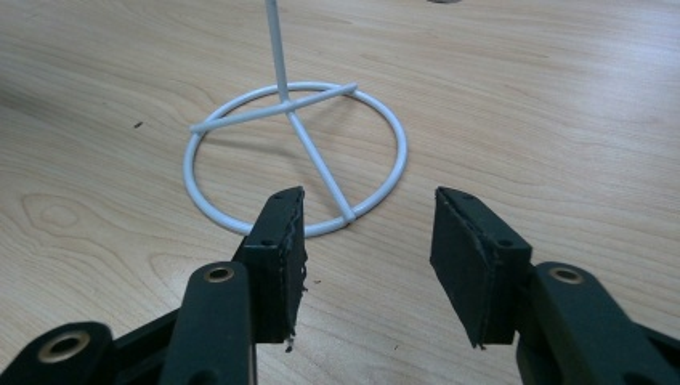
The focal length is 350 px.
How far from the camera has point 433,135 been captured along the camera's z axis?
0.726 ft

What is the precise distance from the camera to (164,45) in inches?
12.35

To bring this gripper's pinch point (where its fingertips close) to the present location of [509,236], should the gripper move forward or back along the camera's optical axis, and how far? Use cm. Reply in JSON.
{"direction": "back", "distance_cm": 3.8}

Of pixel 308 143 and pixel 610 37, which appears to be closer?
pixel 308 143

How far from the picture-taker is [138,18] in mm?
356

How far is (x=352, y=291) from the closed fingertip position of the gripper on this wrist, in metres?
0.057

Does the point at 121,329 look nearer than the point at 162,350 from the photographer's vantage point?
No

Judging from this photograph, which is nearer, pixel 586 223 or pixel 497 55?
pixel 586 223

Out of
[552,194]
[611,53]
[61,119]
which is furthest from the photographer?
[611,53]

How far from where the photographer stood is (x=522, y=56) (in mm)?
281

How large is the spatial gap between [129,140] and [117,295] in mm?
114

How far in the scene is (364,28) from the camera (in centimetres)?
32.2

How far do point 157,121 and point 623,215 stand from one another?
285 mm

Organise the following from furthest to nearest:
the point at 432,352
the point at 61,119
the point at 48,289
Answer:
the point at 61,119
the point at 48,289
the point at 432,352

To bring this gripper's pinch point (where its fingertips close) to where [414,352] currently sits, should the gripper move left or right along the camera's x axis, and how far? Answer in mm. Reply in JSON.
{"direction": "right", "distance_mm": 21}

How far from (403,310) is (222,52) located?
0.870 feet

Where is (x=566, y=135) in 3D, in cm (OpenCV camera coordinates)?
(14.3, -3.5, 21.7)

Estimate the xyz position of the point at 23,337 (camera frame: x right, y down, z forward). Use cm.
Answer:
(-13.4, 6.2, 14.7)

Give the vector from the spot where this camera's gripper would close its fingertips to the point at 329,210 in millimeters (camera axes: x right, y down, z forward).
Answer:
(-14, 3, 72)

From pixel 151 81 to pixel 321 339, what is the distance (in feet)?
0.803

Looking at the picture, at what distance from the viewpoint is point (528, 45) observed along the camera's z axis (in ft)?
0.957

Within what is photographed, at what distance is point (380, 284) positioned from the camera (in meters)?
0.157

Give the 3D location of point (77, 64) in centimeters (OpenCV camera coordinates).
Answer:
(-22.5, -10.9, 29.7)

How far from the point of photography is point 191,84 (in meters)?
0.270

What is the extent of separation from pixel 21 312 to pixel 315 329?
0.132 m

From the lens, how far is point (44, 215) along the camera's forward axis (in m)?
0.189

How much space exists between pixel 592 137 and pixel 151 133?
0.931ft
